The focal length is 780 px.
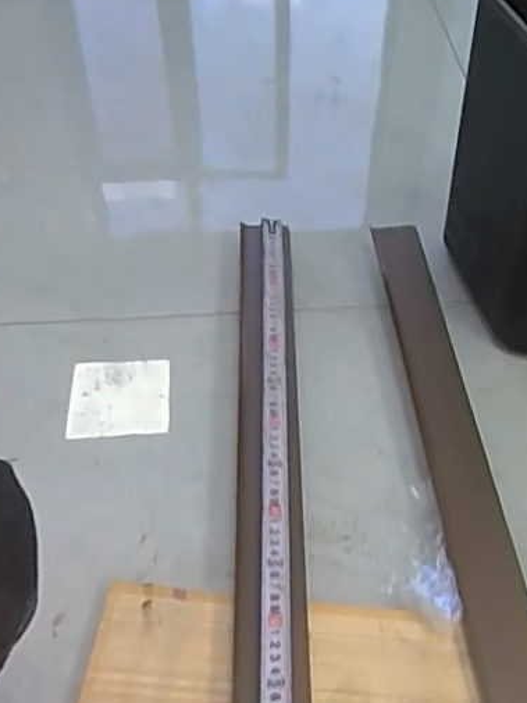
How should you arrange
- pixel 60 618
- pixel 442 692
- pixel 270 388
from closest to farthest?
pixel 442 692, pixel 60 618, pixel 270 388

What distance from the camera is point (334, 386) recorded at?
0.829 metres

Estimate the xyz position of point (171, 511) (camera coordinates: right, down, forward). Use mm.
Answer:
(-83, 147, 703)

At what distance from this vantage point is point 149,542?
0.679 metres

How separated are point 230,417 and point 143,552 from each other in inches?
6.27

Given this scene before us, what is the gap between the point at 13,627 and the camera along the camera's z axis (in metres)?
0.333

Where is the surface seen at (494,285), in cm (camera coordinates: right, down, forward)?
(24.3, -6.8, 80.6)

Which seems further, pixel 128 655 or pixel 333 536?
pixel 333 536

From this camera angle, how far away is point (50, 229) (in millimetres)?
1100

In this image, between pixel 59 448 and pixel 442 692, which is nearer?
pixel 442 692

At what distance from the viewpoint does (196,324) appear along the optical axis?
2.824 feet

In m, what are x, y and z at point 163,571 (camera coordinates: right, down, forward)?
(-0.086, 0.191, 0.666)

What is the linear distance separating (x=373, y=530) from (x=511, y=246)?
317 mm

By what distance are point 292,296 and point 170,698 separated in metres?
0.483

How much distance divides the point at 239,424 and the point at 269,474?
3.03 inches

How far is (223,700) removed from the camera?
577 millimetres

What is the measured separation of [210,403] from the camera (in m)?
0.777

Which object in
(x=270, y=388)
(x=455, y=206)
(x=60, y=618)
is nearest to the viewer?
(x=60, y=618)

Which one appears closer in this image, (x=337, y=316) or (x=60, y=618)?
(x=60, y=618)

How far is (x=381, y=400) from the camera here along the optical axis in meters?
0.801

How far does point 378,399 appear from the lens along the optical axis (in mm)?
805

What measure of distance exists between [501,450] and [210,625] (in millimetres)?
327

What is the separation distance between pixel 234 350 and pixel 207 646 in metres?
0.315
